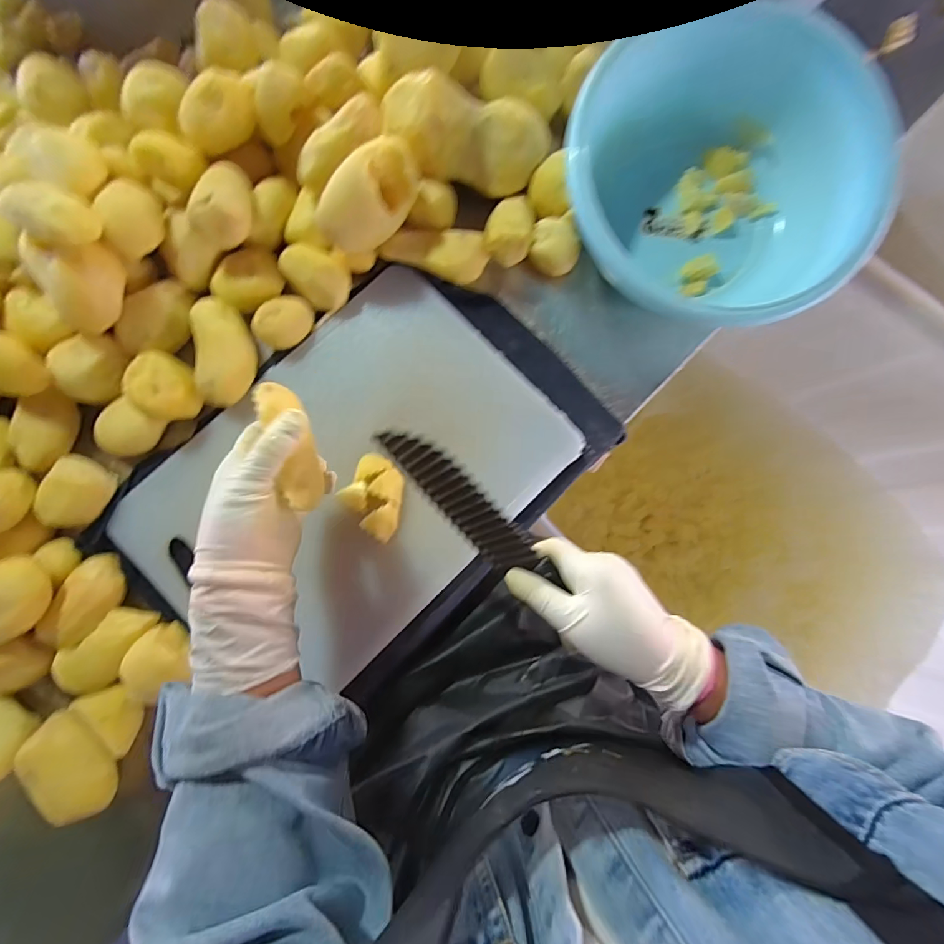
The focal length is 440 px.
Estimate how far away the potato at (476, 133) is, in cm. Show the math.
Endpoints: (383, 96), (547, 155)
Actual size ≈ 16.8 cm
Apparent size = √((547 - 383)² + (155 - 96)²) = 174 px
Distance from the camera = focal length × actual size / apparent size = 440 × 16.8 / 174 = 42.5 cm
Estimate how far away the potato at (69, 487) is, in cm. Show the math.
Endpoints: (96, 462), (49, 528)
Actual size ≈ 7.5 cm
Apparent size = √((96 - 49)² + (528 - 462)²) = 81 px
Distance from the camera = focal length × actual size / apparent size = 440 × 7.5 / 81 = 40.7 cm
